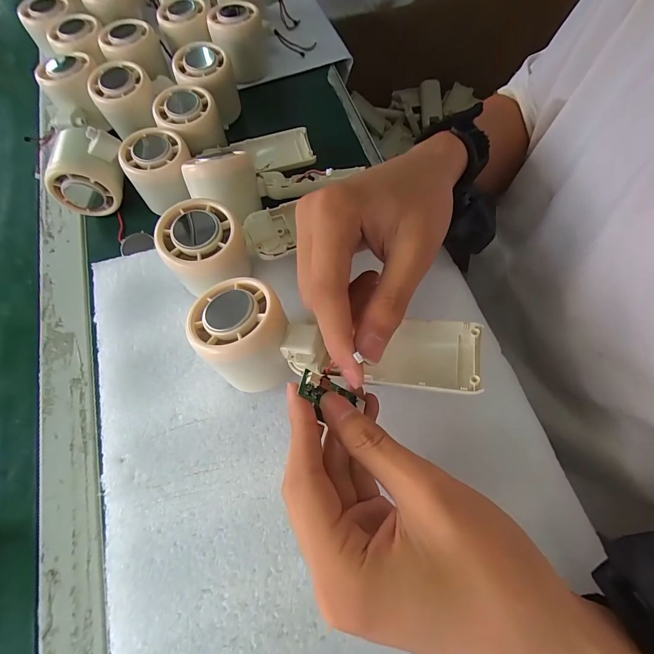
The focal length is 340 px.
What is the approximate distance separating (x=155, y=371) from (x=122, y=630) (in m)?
0.145

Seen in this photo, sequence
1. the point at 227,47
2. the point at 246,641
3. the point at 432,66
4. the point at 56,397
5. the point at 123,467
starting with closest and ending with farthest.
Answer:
the point at 246,641 → the point at 123,467 → the point at 56,397 → the point at 227,47 → the point at 432,66

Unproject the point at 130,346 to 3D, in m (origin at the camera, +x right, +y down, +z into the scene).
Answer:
(-0.144, 0.014, 0.250)

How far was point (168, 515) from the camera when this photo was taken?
0.204 meters

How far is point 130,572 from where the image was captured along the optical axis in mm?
193

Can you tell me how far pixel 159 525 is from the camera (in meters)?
0.202

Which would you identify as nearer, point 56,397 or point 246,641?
point 246,641

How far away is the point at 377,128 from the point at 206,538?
778mm

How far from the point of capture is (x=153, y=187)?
29.2 cm

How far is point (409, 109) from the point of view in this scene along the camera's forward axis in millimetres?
717

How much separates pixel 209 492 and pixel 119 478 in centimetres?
5.9

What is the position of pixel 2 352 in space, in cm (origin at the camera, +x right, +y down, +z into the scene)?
(-26.8, 2.1, 28.3)

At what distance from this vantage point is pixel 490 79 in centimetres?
75.9

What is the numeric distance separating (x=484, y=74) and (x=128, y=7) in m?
0.695

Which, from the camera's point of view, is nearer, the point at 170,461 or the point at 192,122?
the point at 170,461

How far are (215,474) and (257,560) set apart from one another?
54 mm

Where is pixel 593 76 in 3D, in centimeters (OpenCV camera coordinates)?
(15.6, -14.6, 20.0)

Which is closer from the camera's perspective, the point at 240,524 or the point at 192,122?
the point at 240,524

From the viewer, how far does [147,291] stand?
269 millimetres

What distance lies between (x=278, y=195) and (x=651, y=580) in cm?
31.3

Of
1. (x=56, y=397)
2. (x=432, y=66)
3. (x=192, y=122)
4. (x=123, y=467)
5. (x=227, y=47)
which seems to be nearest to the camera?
(x=123, y=467)

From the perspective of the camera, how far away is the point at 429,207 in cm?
17.7

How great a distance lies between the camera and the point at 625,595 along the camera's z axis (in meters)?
0.149
